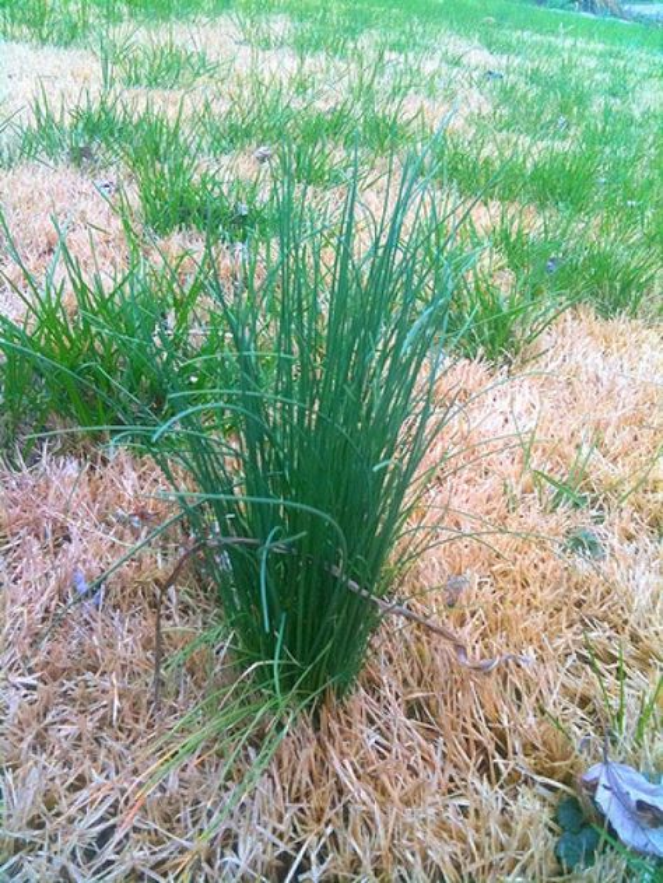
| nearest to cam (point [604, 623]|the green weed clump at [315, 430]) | green weed clump at [315, 430] |
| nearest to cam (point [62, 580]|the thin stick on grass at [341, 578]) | thin stick on grass at [341, 578] |
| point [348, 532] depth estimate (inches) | 21 |
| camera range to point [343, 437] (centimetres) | 52 |
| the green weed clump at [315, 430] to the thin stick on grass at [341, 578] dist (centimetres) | 7 |
